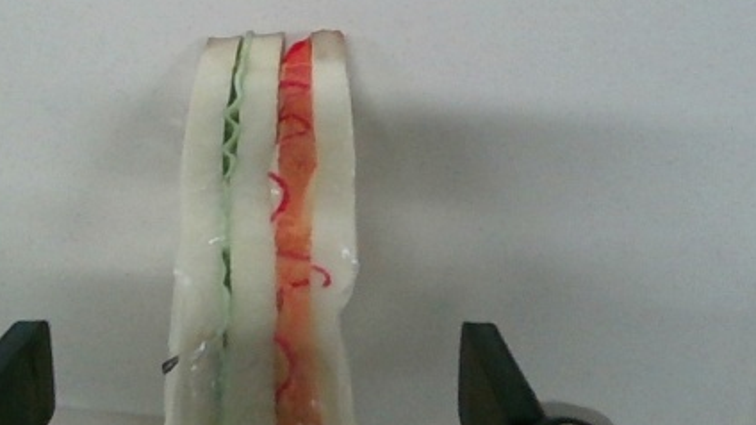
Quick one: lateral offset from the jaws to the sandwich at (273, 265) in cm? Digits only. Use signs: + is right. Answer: 0.2
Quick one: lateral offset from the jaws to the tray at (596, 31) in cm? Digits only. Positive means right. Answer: 11.0
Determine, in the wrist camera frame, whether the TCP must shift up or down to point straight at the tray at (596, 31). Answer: up
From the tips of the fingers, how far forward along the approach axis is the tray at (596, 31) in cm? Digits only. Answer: 8.5
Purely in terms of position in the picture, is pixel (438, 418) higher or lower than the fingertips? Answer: lower
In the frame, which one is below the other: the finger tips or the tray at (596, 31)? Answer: the finger tips
